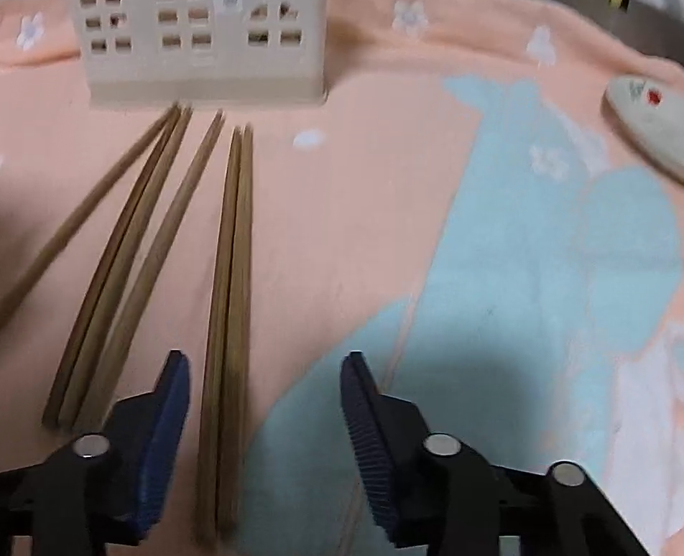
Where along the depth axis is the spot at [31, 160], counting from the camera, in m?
about 0.245 meters
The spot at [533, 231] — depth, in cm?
about 23.6 centimeters
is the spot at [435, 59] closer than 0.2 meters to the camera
no
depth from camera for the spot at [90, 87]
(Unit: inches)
about 11.2 inches
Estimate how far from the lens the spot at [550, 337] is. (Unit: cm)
about 19.0 centimeters
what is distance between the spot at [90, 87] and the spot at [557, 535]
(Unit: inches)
about 14.8 inches
